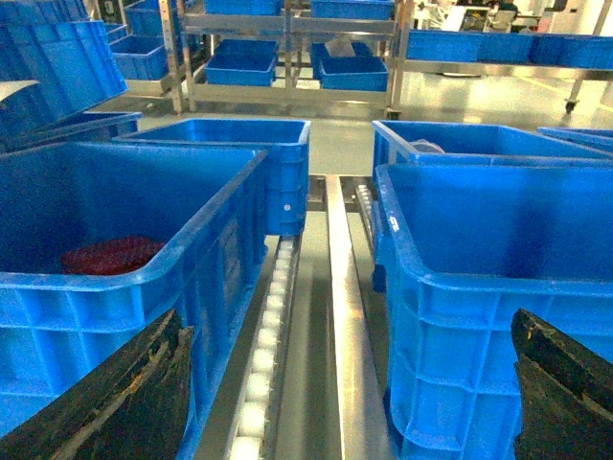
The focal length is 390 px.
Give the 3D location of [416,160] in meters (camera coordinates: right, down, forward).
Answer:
(0.148, -0.116, 0.576)

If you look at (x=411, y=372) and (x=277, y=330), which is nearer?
(x=411, y=372)

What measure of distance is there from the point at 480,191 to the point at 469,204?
0.022 metres

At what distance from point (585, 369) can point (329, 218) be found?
25.84 inches

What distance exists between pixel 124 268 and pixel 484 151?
885mm

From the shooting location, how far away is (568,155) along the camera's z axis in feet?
2.410

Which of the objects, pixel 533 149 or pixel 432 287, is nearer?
pixel 432 287

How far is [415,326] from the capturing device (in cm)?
24.6

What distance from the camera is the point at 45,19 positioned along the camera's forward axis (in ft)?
2.373

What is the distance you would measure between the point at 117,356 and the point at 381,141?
826 millimetres

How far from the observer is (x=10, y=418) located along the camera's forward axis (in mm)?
238

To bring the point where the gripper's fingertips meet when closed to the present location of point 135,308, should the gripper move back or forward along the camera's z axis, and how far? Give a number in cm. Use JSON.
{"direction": "forward", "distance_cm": 10.2}

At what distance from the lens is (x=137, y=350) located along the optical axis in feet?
0.260

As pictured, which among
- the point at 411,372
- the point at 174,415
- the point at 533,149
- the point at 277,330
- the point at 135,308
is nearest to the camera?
the point at 174,415

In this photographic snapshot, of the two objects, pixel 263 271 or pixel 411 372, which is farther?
pixel 263 271

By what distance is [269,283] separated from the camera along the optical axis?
55.8cm

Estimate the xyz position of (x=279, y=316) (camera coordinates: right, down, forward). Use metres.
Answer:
(-0.045, 0.096, 0.471)

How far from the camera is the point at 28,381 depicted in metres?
0.225

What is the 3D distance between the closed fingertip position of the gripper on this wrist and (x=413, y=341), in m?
0.167

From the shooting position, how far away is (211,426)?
344 millimetres

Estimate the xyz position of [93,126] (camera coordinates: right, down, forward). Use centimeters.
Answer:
(-45.9, -23.1, 79.2)

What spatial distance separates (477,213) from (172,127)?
679 mm

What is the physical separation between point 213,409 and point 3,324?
0.207 meters

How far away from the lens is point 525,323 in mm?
93

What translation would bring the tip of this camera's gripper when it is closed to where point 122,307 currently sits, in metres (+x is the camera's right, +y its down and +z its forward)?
(-0.110, 0.013, 0.100)

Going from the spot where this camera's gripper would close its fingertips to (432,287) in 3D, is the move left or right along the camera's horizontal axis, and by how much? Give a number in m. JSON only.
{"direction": "right", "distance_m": 0.058}

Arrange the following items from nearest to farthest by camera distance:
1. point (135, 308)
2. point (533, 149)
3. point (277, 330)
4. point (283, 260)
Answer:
point (135, 308) → point (277, 330) → point (283, 260) → point (533, 149)
